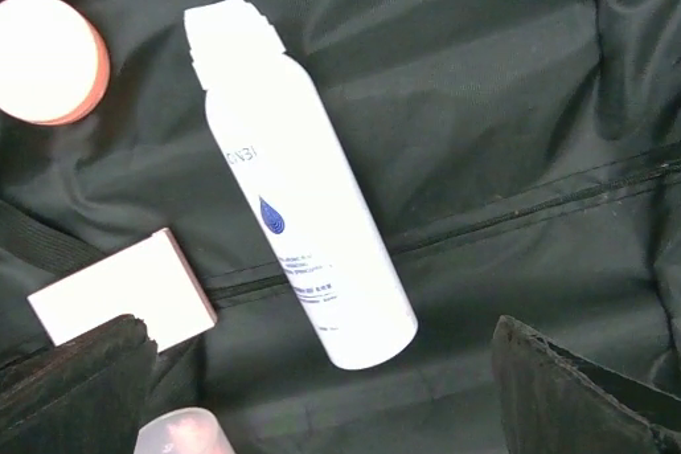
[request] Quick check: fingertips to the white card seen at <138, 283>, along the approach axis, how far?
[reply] 8.2 cm.
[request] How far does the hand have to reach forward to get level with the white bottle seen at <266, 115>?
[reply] 9.4 cm.
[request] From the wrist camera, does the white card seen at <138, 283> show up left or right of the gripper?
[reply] Left.
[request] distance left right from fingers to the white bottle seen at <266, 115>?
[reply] Left by 2.2 cm.
